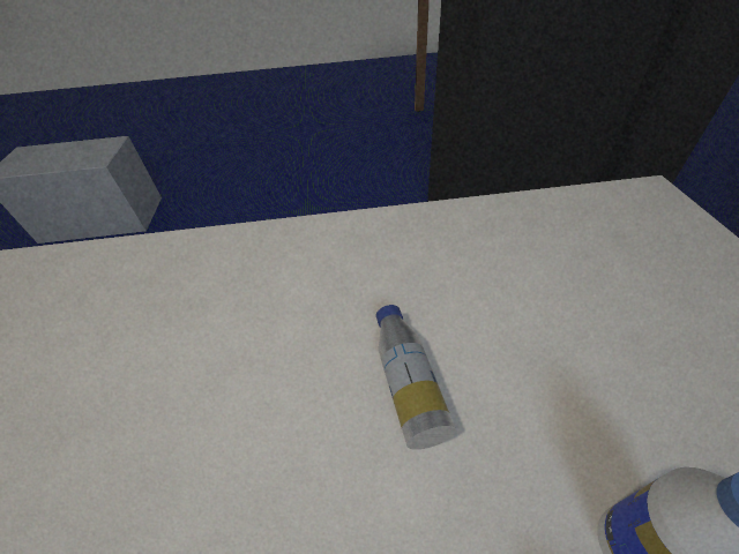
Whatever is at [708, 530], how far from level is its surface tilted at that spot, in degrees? ~59 deg.
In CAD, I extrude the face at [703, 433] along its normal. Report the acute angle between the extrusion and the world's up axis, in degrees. ~0 deg.
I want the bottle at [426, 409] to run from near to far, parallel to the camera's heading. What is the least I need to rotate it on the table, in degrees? ~10 deg.
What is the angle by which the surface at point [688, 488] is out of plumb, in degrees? ~31 deg.
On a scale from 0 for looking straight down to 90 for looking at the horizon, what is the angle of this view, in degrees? ~44 deg.
